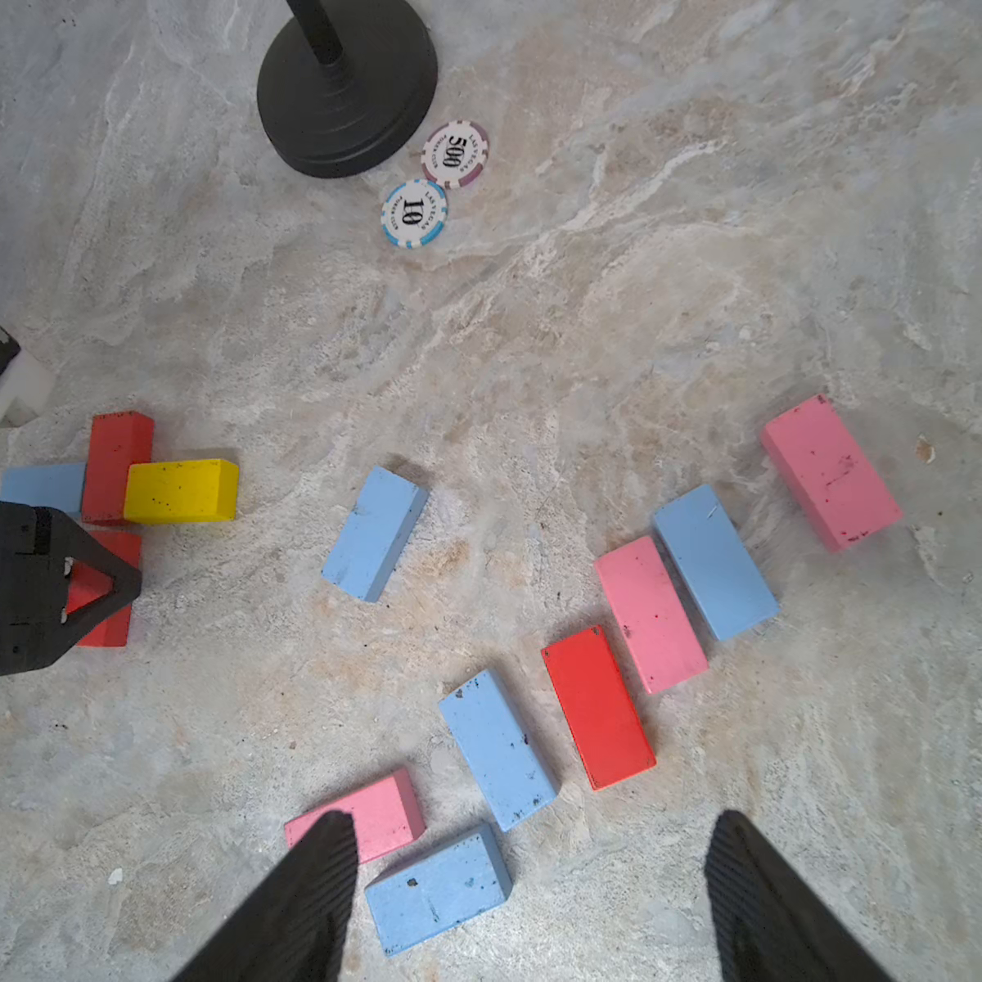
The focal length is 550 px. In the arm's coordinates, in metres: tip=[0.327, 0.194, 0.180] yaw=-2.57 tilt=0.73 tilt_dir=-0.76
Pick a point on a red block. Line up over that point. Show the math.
Red block: pixel (585, 677)
Going straight down, the gripper lands at: (604, 729)
Gap right in the image: about -0.008 m
Gap up in the image: about 0.021 m
Image right, in the arm's axes = (cos(yaw), sin(yaw)) = (cos(-2.57), sin(-2.57)) = (-0.841, -0.541)
Image up, in the arm's axes = (-sin(yaw), cos(yaw)) = (0.541, -0.841)
Move = gap right * image right + gap up * image up = -0.008 * (-0.841, -0.541) + 0.021 * (0.541, -0.841) = (0.018, -0.013) m
Goal = tip + move = (0.327, 0.194) + (0.018, -0.013) = (0.345, 0.181) m
Length of the move = sqrt(0.018^2 + (-0.013)^2) = 0.022 m
Lined up before moving (within 0.02 m)? 0.022 >= 0.02, so no
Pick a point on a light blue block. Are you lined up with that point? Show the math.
Light blue block: pixel (438, 891)
Going straight down, the gripper lands at: (604, 729)
Gap right in the image: about -0.074 m
Gap up in the image: about -0.064 m
Image right, in the arm's axes = (cos(yaw), sin(yaw)) = (cos(-2.57), sin(-2.57)) = (-0.841, -0.541)
Image up, in the arm's axes = (-sin(yaw), cos(yaw)) = (0.541, -0.841)
Move = gap right * image right + gap up * image up = -0.074 * (-0.841, -0.541) + (-0.064) * (0.541, -0.841) = (0.028, 0.094) m
Goal = tip + move = (0.327, 0.194) + (0.028, 0.094) = (0.355, 0.288) m
Length of the move = sqrt(0.028^2 + 0.094^2) = 0.098 m
Lined up (within 0.02 m)? 0.098 >= 0.02, so no
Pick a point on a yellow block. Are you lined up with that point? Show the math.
Yellow block: pixel (176, 488)
Going straight down, the gripper lands at: (604, 729)
Gap right in the image: about -0.233 m
Gap up in the image: about 0.113 m
Image right, in the arm's axes = (cos(yaw), sin(yaw)) = (cos(-2.57), sin(-2.57)) = (-0.841, -0.541)
Image up, in the arm's axes = (-sin(yaw), cos(yaw)) = (0.541, -0.841)
Move = gap right * image right + gap up * image up = -0.233 * (-0.841, -0.541) + 0.113 * (0.541, -0.841) = (0.257, 0.031) m
Goal = tip + move = (0.327, 0.194) + (0.257, 0.031) = (0.584, 0.225) m
Length of the move = sqrt(0.257^2 + 0.031^2) = 0.259 m
Lined up (within 0.02 m)? 0.259 >= 0.02, so no
